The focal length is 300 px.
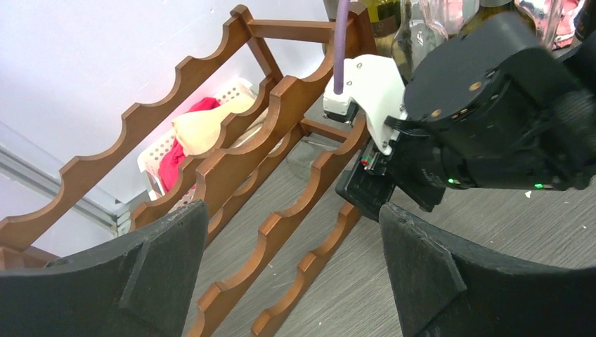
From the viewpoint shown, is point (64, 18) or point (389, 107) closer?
point (389, 107)

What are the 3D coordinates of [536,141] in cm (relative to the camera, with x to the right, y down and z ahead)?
(13.3, -1.6, 16.7)

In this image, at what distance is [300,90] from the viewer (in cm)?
28.5

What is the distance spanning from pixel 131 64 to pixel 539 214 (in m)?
0.71

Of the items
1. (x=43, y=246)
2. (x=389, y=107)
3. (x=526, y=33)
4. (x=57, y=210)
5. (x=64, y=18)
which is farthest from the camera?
(x=43, y=246)

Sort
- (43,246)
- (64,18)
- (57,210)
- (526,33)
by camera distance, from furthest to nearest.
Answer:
(43,246) > (64,18) > (57,210) > (526,33)

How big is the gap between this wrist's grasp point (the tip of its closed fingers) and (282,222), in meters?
0.18

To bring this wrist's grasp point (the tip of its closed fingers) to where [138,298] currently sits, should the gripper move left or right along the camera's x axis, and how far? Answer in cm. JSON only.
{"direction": "left", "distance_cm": 4.2}

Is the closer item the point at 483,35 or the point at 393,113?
the point at 483,35

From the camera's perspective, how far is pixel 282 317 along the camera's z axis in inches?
15.82

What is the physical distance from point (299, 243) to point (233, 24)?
1.115 feet

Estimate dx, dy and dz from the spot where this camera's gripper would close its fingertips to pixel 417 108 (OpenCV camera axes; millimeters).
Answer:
(70, -53, 21)

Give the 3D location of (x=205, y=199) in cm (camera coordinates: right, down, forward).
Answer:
(-7.5, 2.3, 24.8)

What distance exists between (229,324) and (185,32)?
21.20 inches

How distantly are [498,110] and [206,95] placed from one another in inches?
25.10

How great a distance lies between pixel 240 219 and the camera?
1.818 feet

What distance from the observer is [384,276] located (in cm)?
39.7

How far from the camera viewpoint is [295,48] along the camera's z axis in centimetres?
72.1

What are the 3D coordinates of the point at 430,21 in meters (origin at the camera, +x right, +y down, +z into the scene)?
(0.154, -0.173, 0.350)

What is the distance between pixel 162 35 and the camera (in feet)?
1.92

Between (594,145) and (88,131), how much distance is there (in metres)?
0.75

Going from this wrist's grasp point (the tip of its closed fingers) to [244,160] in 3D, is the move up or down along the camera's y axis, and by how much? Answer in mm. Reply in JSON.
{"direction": "up", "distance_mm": 27}

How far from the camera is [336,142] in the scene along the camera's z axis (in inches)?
22.57

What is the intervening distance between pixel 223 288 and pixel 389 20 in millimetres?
428

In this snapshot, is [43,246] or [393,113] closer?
[393,113]

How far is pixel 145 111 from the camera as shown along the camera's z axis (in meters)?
0.39

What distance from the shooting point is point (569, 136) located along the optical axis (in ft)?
0.53
